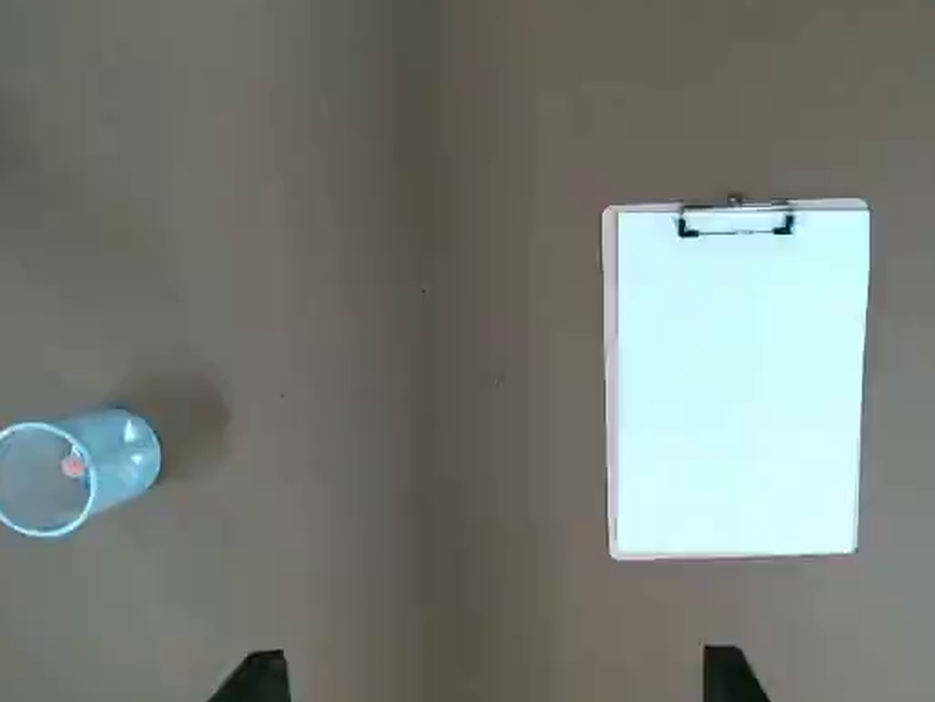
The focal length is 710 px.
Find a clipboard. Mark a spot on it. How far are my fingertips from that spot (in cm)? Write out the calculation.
Where the fingertips would meet: at (502, 651), depth ≈ 15.6 cm
Clipboard: at (739, 384), depth ≈ 60.9 cm
Forward = object depth - fingertip depth = 60.9 - 15.6 = 45.3 cm
Right of the fingertips ≈ 18.0 cm
Down from the fingertips ≈ -7.2 cm
Straight-line distance = √(forward² + right² + down²) = √(45.3² + 18.0² + (-7.2)²) = 49.3 cm
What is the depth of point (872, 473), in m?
0.62
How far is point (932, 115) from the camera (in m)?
0.57
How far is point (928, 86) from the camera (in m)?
0.57
